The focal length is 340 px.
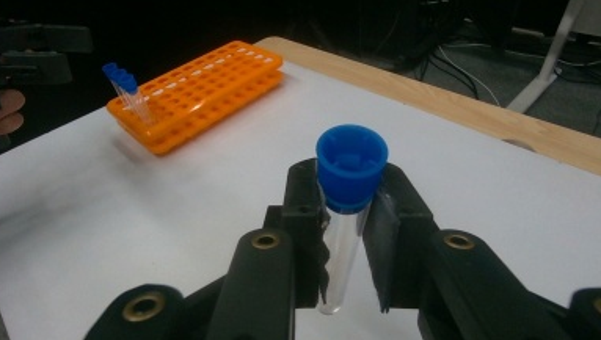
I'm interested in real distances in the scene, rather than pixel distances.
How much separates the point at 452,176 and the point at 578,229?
12.2 centimetres

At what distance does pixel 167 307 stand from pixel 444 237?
2.17 inches

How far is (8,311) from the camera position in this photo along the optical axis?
322 mm

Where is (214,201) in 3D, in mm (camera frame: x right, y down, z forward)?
(-98, 36, 392)

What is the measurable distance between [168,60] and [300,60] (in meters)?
0.763

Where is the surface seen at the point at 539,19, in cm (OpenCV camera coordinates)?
(122.3, -77.3, 170.7)

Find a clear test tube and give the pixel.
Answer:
(346, 226)

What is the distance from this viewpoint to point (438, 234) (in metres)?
0.072

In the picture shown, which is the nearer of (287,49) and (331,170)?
(331,170)

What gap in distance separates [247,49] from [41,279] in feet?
1.366

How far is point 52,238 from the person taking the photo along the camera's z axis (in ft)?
1.244

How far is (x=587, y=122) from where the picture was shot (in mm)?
1299

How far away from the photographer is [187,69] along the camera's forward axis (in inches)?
21.28

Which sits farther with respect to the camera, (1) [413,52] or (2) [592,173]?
(1) [413,52]

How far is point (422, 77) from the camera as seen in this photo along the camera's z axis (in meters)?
1.683

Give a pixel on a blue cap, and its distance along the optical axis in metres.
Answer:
[352, 166], 0.088 metres

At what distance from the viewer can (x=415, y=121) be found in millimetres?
451

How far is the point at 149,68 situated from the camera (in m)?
1.170

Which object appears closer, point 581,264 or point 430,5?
point 581,264
